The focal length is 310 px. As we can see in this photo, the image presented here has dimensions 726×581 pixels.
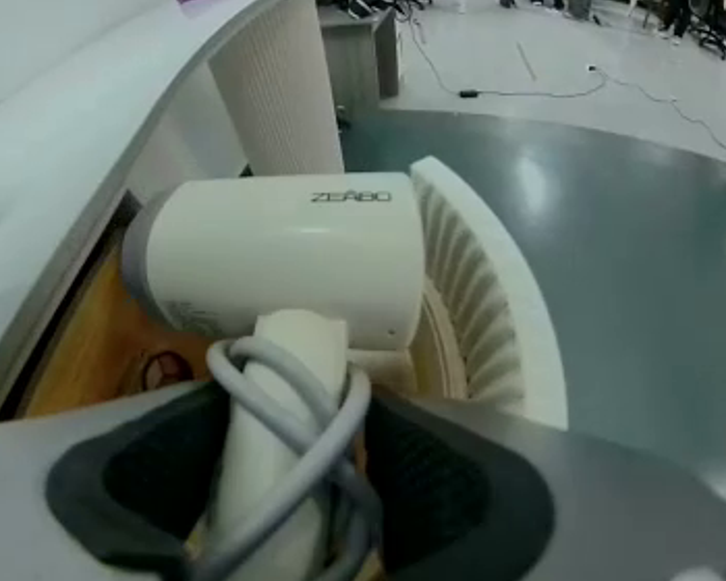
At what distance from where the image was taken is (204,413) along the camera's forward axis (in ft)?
0.265

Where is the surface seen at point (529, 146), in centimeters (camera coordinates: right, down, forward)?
(78.2, -61.5, 128.3)

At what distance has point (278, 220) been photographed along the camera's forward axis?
96mm

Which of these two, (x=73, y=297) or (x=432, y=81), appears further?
(x=432, y=81)

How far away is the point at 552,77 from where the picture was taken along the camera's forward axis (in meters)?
2.001

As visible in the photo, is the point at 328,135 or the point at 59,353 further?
the point at 328,135

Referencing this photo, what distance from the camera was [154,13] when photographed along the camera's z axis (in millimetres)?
399

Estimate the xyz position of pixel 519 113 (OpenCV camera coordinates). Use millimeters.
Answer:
(1069, -1094, 1786)

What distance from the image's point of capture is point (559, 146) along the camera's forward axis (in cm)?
126.8

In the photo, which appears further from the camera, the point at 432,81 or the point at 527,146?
the point at 432,81

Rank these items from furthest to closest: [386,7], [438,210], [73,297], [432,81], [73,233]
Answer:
[432,81] → [386,7] → [73,297] → [438,210] → [73,233]

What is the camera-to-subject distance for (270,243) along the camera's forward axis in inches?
3.74

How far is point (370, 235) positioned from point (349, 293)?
1.9 cm

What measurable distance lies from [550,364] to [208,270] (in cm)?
12.4

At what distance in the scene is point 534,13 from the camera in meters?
2.820

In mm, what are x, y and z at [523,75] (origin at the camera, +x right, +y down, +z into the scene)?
(1340, -1589, 2029)

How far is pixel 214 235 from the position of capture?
0.095m

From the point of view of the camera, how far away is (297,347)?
9.7 centimetres

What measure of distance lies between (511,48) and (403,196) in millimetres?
3357

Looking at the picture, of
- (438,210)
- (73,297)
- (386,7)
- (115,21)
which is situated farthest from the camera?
(386,7)

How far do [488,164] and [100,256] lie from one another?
1.373 meters

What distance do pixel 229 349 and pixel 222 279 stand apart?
23 millimetres

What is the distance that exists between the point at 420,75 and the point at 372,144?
129.6cm
